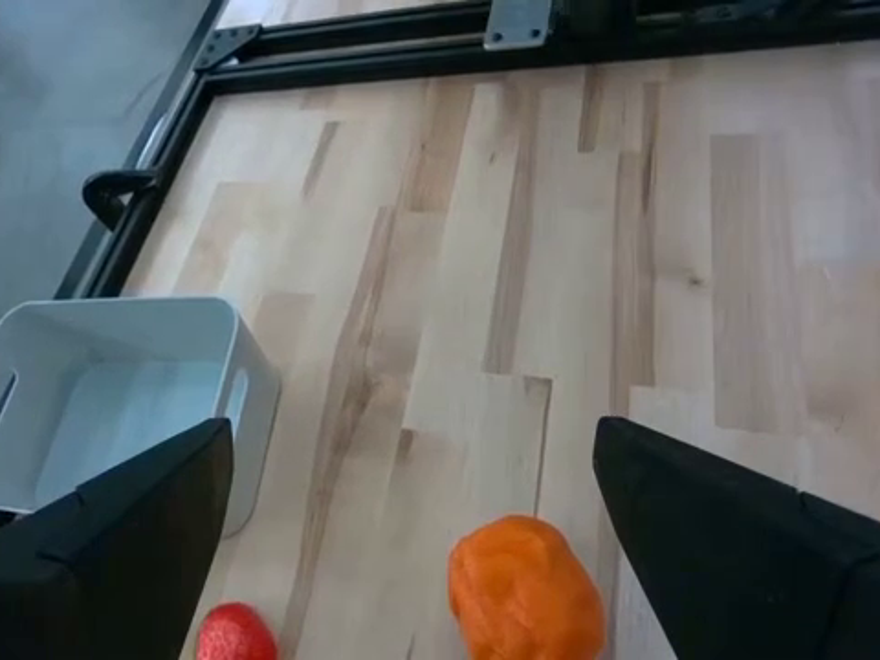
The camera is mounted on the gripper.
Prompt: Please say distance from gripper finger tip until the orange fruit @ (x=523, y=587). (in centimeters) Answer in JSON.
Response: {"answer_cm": 18.1}

